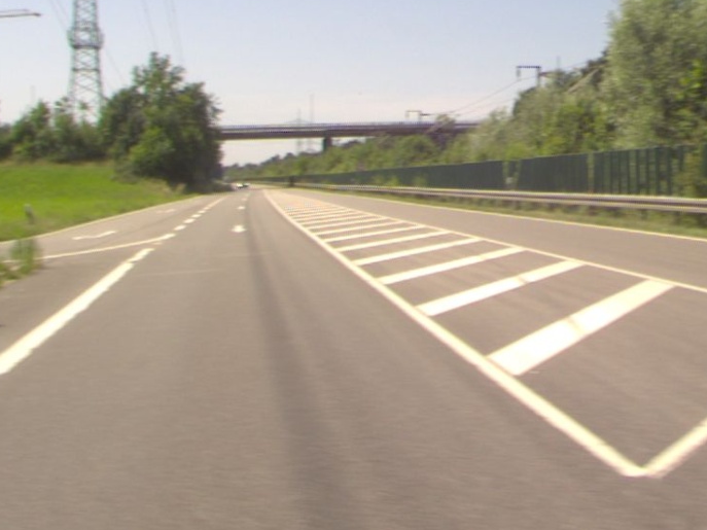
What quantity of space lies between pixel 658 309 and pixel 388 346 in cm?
315

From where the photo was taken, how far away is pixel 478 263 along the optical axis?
16503 mm

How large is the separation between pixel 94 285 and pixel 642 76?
19764mm

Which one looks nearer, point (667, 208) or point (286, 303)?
point (286, 303)

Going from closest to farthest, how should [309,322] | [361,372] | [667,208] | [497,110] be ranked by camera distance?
[361,372]
[309,322]
[667,208]
[497,110]

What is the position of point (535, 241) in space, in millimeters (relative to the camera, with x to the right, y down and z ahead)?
(3858, -467, 21018)

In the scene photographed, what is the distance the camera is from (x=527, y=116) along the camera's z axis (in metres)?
50.2

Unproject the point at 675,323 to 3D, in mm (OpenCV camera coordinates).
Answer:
(3057, 545, 9297)

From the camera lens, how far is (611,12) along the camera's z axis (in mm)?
30798

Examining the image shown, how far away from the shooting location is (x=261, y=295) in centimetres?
1351

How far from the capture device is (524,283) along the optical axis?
13437 millimetres

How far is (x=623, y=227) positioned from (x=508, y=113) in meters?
27.0

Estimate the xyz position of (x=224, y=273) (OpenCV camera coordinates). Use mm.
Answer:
(-2007, 112, 16880)

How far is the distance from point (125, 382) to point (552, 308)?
472cm

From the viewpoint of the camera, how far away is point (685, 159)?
23.3 metres

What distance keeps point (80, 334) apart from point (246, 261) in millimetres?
8394

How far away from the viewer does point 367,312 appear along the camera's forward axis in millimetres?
11267

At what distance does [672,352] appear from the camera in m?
7.95

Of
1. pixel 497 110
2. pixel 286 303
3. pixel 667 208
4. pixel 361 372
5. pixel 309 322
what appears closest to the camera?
pixel 361 372

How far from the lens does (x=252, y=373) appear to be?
8.16 metres

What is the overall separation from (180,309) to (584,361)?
19.4 feet

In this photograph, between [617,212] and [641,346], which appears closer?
[641,346]

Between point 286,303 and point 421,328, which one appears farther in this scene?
point 286,303
